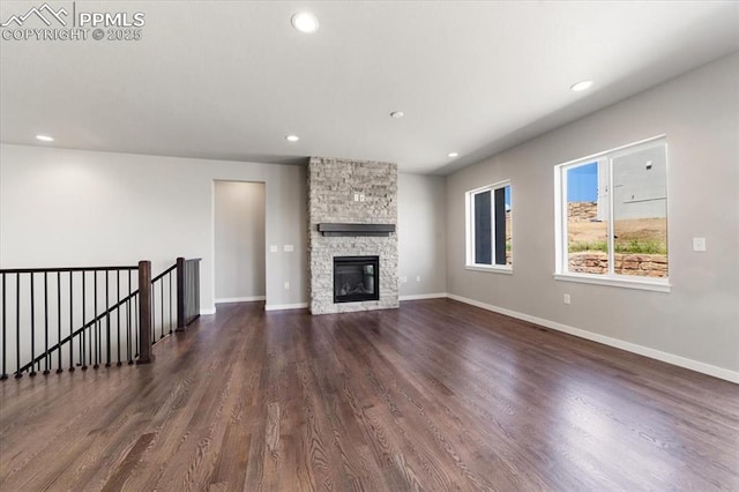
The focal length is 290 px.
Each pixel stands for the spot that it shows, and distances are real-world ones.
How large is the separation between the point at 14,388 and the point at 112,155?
375cm

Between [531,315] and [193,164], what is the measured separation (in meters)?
6.05

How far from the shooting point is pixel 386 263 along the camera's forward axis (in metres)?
5.39

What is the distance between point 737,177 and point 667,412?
1.96 meters

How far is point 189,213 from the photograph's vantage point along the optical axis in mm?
5012

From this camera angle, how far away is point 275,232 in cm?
538

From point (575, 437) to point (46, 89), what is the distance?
16.6 ft

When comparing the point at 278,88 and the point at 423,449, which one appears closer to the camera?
the point at 423,449

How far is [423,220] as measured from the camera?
6.31 m

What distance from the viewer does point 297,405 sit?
2.04m

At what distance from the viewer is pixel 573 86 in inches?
108

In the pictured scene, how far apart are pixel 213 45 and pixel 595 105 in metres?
3.80

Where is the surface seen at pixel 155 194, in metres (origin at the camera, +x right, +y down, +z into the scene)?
(-3.62, -0.87, 4.86)

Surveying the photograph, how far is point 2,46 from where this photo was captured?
2113 millimetres

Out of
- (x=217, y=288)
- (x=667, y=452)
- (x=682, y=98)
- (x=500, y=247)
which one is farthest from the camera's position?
(x=217, y=288)

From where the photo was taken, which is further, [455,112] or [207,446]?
[455,112]

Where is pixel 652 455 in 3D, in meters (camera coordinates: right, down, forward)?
(1.50, 1.11, 1.53)

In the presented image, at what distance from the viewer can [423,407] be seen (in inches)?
79.1

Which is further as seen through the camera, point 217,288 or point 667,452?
point 217,288

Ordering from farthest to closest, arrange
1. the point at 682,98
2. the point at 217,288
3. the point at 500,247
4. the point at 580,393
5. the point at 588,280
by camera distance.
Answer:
the point at 217,288
the point at 500,247
the point at 588,280
the point at 682,98
the point at 580,393

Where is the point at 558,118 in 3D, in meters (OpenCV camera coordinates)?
(2.29, -1.55, 3.49)

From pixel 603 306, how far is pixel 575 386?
1515mm

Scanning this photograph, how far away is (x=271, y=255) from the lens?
17.7 ft
